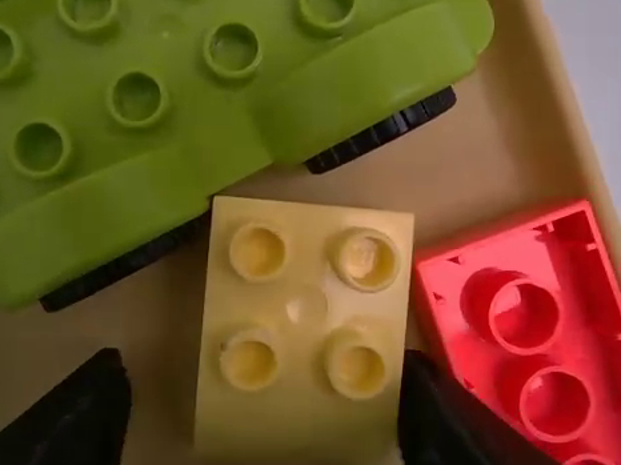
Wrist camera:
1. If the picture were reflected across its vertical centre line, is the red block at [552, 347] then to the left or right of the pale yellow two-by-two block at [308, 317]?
left
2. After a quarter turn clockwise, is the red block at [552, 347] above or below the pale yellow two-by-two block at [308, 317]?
below
